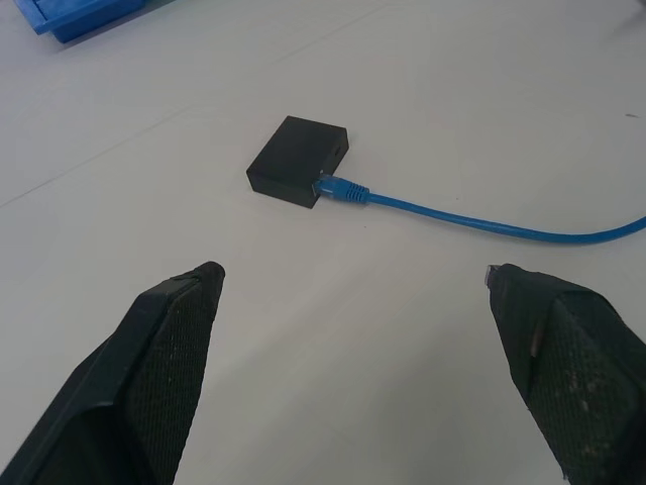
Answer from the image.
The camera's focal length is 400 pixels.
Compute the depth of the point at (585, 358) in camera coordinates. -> 64 millimetres
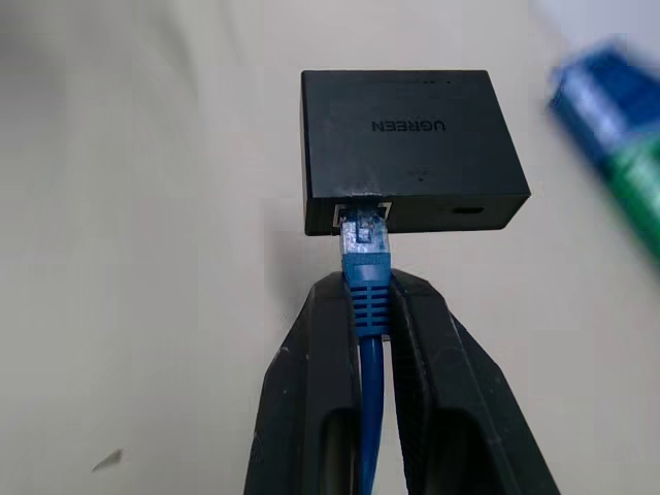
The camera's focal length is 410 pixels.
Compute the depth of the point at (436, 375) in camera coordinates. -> 62 millimetres
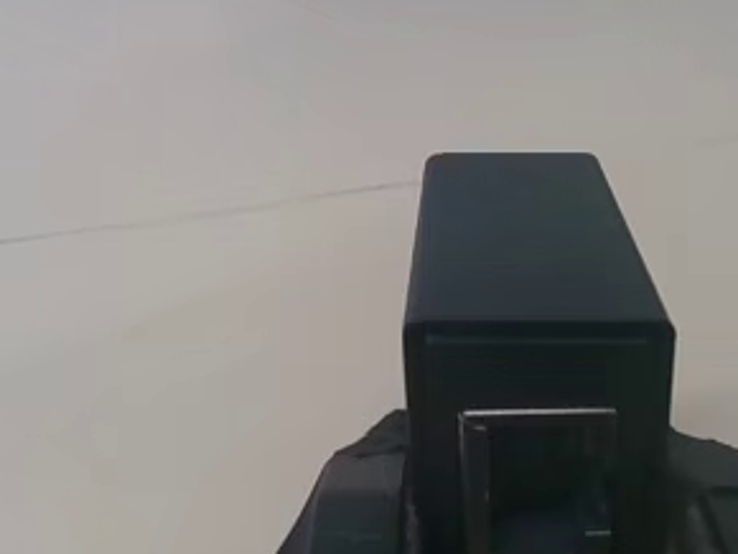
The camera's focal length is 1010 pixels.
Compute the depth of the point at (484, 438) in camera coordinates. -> 74 millimetres
